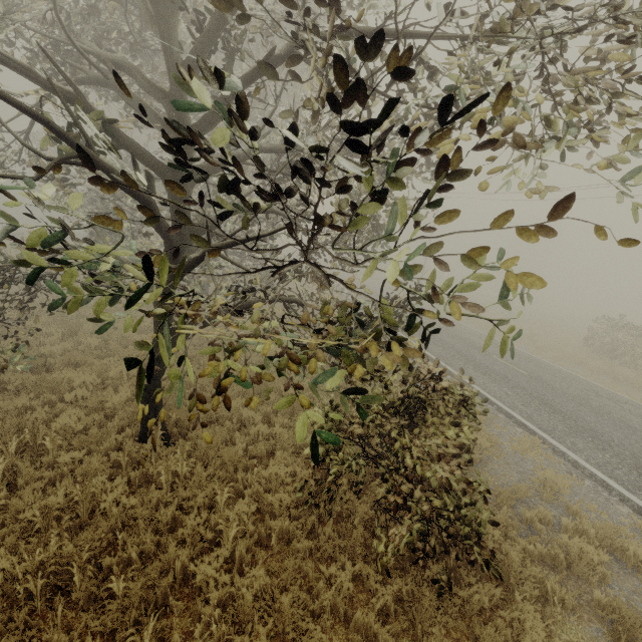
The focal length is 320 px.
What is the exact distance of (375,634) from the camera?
4.07 meters

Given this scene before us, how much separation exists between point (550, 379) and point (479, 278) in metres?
15.2

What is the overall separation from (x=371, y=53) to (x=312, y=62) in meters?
1.67

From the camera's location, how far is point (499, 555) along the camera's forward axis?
5059mm

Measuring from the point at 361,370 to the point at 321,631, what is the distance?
13.6 feet

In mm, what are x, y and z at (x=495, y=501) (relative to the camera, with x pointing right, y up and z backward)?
(3658, -3784, -6746)

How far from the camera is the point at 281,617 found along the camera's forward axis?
158 inches

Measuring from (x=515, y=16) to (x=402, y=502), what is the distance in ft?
15.3

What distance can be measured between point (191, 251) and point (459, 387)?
579 cm

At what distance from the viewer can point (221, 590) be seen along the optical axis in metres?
4.21

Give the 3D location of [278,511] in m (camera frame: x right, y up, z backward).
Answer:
(-0.76, -3.38, -5.71)

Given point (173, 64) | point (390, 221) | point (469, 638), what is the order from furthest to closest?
point (173, 64), point (469, 638), point (390, 221)

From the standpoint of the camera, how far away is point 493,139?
6.07 feet

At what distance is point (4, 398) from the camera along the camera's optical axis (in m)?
7.50

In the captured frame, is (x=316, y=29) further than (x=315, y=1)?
Yes

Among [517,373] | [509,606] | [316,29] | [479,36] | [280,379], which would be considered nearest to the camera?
[479,36]

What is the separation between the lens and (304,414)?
2.23m

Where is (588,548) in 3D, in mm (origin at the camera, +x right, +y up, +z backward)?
(4255, -3616, -5109)

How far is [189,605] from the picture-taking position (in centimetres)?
425

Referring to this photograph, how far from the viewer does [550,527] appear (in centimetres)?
620

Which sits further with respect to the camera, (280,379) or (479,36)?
(280,379)

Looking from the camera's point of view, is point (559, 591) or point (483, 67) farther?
point (559, 591)

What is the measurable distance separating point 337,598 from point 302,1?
8.24 meters
